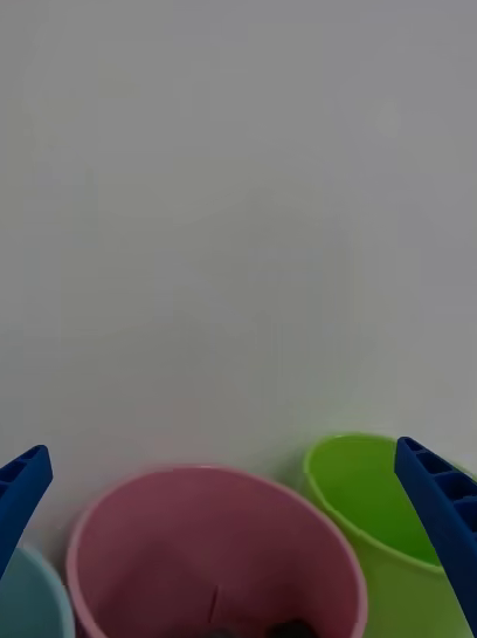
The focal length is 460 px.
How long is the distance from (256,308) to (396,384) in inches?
7.99

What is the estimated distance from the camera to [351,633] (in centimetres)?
22.2

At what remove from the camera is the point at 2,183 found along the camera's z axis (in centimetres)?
24.1

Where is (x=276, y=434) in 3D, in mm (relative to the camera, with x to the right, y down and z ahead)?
(32, 98, 387)

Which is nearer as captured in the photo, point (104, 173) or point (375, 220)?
point (104, 173)

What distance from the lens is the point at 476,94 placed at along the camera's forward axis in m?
0.39

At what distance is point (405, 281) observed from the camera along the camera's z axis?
16.13 inches

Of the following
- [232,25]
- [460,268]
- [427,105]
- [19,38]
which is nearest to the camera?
[19,38]

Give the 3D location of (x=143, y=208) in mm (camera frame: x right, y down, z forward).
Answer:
(-57, -66, 275)

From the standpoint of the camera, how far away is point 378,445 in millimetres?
430

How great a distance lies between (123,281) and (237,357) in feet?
0.34

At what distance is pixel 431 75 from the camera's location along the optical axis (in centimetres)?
36.5

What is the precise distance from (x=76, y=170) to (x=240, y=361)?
0.554 ft

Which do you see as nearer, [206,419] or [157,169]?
[157,169]

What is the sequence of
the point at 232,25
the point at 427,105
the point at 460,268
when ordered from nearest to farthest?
1. the point at 232,25
2. the point at 427,105
3. the point at 460,268

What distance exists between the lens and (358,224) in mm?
359

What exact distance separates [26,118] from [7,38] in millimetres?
40

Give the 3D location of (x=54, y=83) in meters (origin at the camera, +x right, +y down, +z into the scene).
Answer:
(-0.101, -0.128, 0.248)

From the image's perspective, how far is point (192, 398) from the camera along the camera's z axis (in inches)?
12.89

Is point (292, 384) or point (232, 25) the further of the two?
point (292, 384)

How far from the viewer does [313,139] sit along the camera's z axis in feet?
1.06

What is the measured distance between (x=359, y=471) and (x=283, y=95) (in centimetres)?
33.1

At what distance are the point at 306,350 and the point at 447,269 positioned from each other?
0.17 m
